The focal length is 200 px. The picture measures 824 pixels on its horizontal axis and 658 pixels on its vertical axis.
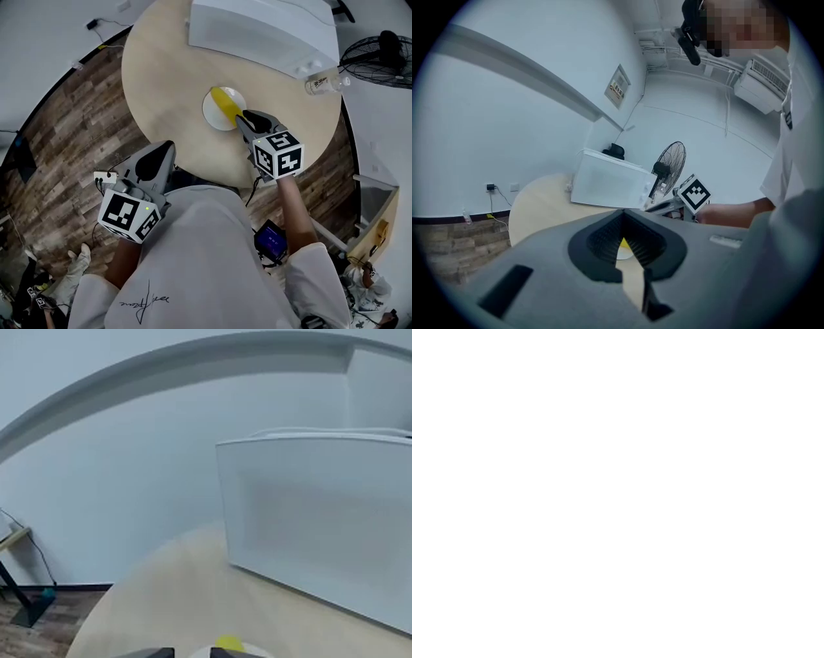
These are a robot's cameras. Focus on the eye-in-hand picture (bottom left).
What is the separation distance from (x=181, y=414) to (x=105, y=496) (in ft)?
2.300

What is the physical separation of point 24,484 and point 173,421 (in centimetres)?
129.0

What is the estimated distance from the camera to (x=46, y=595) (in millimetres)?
1423

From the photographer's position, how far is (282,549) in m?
0.303

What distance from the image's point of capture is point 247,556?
364 millimetres

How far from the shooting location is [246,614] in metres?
0.280

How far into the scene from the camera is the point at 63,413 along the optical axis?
3.701ft

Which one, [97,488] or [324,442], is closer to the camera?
[324,442]

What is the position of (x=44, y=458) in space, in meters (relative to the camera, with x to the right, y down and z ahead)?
(-1.119, -0.320, 1.209)

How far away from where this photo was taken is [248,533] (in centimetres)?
34.8

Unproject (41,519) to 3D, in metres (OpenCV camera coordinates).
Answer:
(-1.352, 0.133, 1.342)

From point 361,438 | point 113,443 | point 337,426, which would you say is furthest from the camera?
point 113,443

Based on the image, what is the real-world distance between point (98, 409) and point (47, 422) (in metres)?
0.418

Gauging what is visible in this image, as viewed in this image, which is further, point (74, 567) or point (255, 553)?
point (74, 567)

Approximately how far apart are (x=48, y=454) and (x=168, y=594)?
55.73 inches

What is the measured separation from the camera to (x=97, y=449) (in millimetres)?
1173

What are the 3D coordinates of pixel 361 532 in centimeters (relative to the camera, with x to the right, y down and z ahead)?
(19.4, 3.7, 21.0)

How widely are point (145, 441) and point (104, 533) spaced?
0.728m

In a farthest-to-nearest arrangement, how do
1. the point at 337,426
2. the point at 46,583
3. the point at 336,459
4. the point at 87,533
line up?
1. the point at 46,583
2. the point at 87,533
3. the point at 337,426
4. the point at 336,459

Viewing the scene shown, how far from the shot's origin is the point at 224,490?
36.4 centimetres

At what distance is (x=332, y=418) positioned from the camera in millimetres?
1019

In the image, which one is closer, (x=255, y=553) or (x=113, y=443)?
(x=255, y=553)

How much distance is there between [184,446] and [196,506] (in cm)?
35.7
